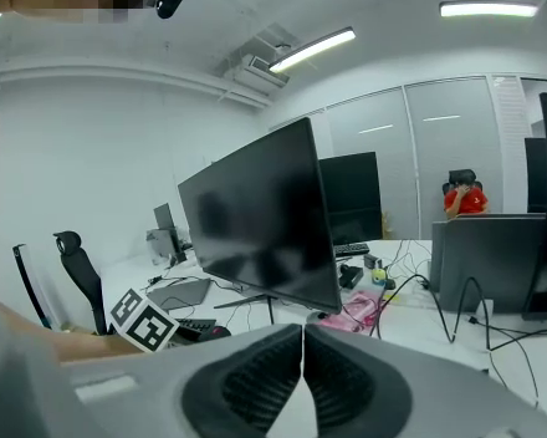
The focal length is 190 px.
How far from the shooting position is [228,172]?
451 mm

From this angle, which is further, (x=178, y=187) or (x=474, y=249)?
(x=178, y=187)

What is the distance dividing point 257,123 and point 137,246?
314.0 centimetres

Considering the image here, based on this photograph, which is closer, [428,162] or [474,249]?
[474,249]

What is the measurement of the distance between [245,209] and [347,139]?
2833mm

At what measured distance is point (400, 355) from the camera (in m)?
0.056

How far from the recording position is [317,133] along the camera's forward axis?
2.984m

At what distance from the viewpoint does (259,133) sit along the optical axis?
374.9 cm

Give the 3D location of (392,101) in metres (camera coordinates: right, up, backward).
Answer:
(1.648, 1.750, -2.150)

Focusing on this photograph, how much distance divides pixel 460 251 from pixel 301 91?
3615mm

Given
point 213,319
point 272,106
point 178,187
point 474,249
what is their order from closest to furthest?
point 474,249, point 213,319, point 178,187, point 272,106

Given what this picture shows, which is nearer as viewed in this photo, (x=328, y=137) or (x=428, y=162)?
(x=428, y=162)

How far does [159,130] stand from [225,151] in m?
1.109

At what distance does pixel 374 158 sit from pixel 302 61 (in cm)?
342.7

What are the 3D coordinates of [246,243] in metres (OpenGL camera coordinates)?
(-0.069, -0.061, -0.475)

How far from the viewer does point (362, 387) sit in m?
0.049

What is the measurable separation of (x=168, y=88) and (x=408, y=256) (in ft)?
11.388

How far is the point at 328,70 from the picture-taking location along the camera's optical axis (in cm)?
261.8

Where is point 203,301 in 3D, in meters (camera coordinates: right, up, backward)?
(-0.292, -0.330, -0.710)

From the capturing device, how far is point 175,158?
98.19 inches

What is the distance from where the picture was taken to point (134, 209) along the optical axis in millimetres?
2062

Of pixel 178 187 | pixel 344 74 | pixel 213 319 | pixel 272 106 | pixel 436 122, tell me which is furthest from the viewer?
pixel 272 106

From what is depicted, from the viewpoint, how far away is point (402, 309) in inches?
15.84
